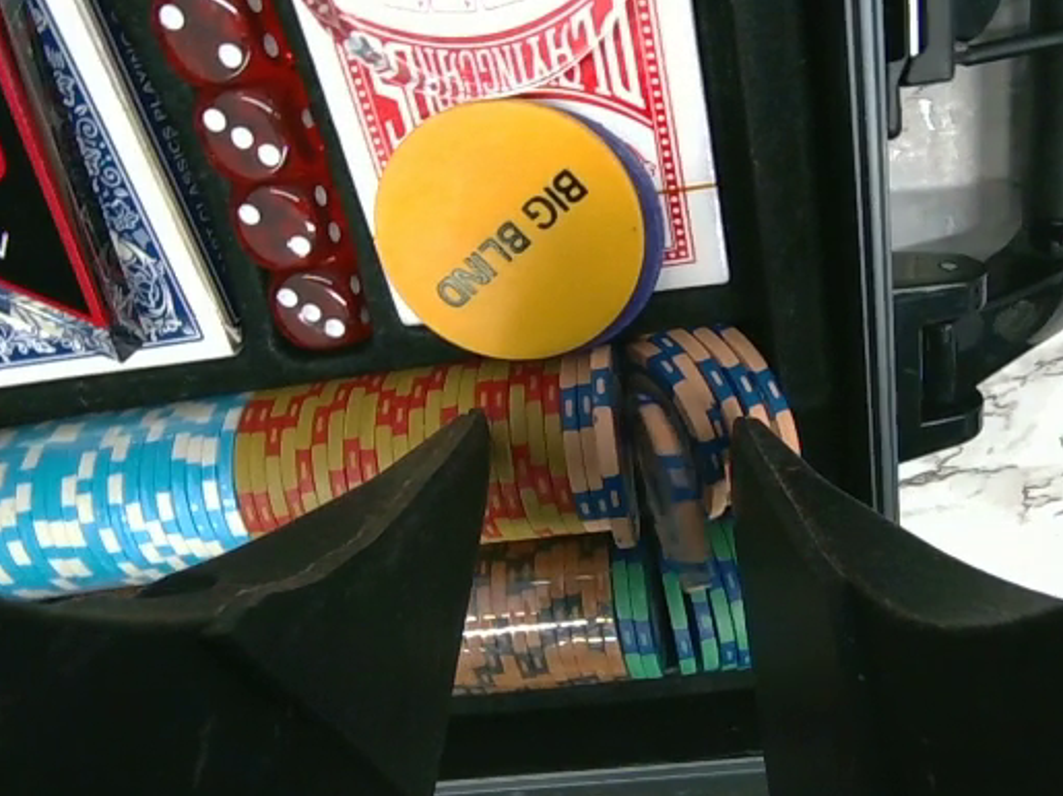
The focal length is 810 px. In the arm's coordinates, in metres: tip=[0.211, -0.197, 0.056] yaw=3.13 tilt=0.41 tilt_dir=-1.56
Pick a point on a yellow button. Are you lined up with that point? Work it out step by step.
Yellow button: pixel (510, 242)
Spot straight below the gripper: (608, 435)
Gap right in the picture ≈ -0.016 m
Gap up in the picture ≈ 0.035 m
Picture right, in the arm's axes = (cos(yaw), sin(yaw)) = (cos(3.13), sin(3.13)) = (-1.000, 0.012)
Picture up, in the arm's axes = (-sin(yaw), cos(yaw)) = (-0.012, -1.000)
Move = gap right × picture right + gap up × picture up = -0.016 × (-1.000, 0.012) + 0.035 × (-0.012, -1.000) = (0.016, -0.035) m
New position = tip + move = (0.211, -0.197) + (0.016, -0.035) = (0.227, -0.232) m
Length of the move = √(0.016² + (-0.035)²) = 0.038 m
Lined up (within 0.02 m)? 0.038 ≥ 0.02, so no
